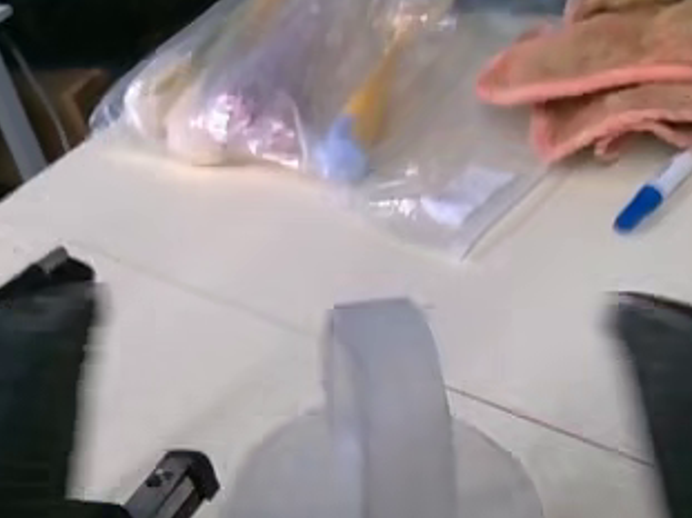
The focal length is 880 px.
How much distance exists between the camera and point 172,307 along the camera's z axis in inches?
22.50

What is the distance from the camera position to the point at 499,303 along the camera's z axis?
0.497m

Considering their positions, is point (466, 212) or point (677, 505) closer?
point (677, 505)

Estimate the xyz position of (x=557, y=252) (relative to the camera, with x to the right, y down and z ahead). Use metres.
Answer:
(0.118, -0.004, 0.520)

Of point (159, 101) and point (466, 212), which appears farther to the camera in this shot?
point (159, 101)

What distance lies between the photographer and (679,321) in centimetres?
9.3

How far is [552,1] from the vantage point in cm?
71.5

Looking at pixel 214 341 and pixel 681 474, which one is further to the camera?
pixel 214 341

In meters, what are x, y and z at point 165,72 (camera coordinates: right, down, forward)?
(-0.151, -0.157, 0.727)

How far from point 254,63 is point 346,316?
0.649 metres

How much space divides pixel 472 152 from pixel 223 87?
208mm

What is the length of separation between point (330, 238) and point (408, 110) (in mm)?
133

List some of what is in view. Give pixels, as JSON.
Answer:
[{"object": "plunger", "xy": [388, 432]}]

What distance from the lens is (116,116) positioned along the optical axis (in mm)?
724

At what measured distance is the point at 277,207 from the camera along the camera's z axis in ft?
2.093

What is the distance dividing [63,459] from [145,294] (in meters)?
0.524

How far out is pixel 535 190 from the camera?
57.6 centimetres

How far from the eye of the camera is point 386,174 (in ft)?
2.024
